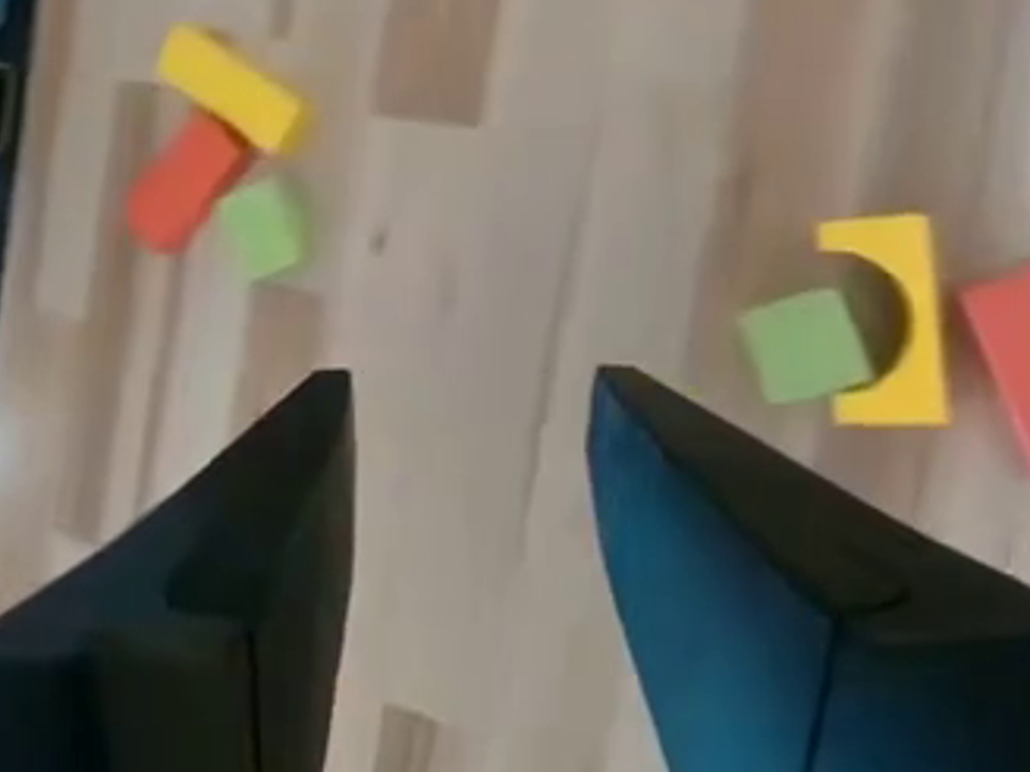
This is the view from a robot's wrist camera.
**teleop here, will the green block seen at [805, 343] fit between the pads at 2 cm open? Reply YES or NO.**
NO

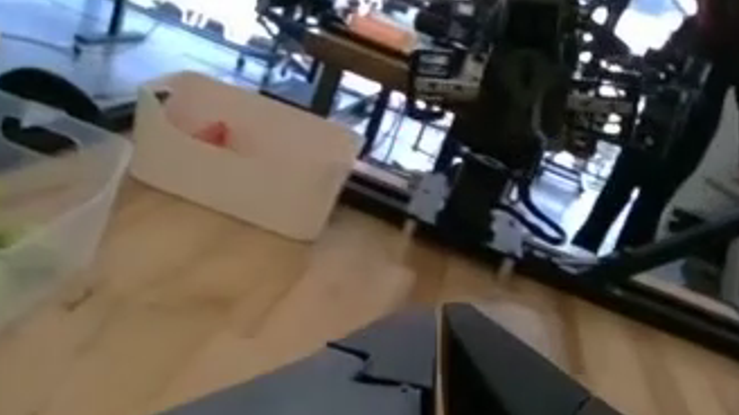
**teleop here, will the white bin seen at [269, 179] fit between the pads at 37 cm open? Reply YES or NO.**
YES

